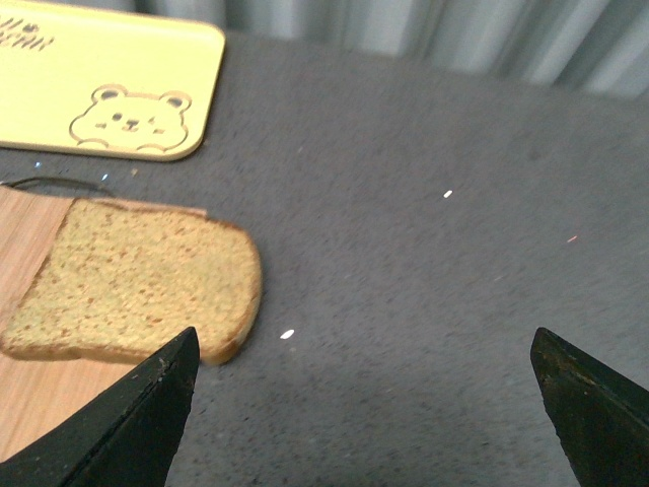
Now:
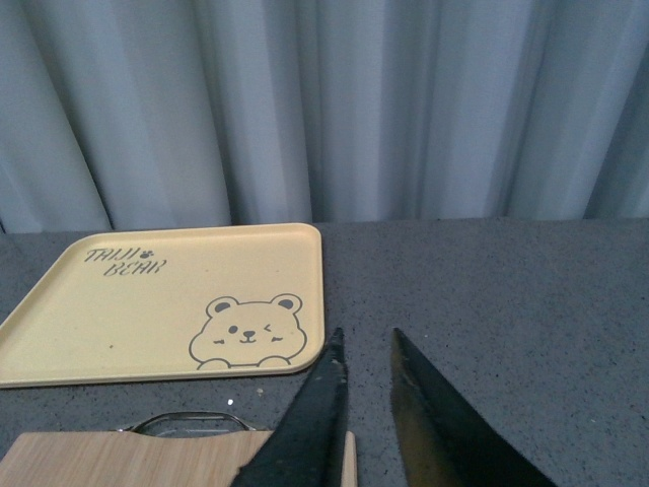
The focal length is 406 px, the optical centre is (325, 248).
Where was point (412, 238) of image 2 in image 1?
[319, 63]
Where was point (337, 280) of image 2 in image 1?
[232, 89]
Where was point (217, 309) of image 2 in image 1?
[104, 97]
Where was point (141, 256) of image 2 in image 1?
[24, 29]
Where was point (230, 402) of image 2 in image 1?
[105, 177]
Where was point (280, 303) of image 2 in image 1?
[169, 100]
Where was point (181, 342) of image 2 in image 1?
[61, 120]
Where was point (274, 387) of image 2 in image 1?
[148, 170]
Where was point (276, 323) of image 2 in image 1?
[161, 117]
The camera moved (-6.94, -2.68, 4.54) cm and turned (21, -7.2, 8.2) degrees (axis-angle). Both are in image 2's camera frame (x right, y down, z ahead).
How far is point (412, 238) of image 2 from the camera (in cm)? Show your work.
Match in image 1: (319, 63)
Lens distortion: small
With the camera's turn undone = (319, 63) rotated by (-21, 7.2, -8.2) degrees = (355, 222)
Disparity in x = 355 - 412 = -57 px
Pixels from centre = 355 - 325 = 30 px
Depth = (focal length * move right - pixels from centre * move ahead) / disparity = (406 * (-6.94) - 30 * 4.54) / (-57) = (-2817.64 - 136.2) / (-57) = -2953.84 / (-57) = 51.8 cm
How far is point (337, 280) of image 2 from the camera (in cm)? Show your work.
Match in image 1: (232, 89)
Lens distortion: small
With the camera's turn undone = (232, 89) rotated by (-21, 7.2, -8.2) degrees = (279, 256)
Disparity in x = 279 - 337 = -58 px
Pixels from centre = 279 - 325 = -46 px
Depth = (focal length * move right - pixels from centre * move ahead) / disparity = (406 * (-6.94) - (-46) * 4.54) / (-58) = (-2817.64 - (-208.84)) / (-58) = -2608.8 / (-58) = 45.0 cm
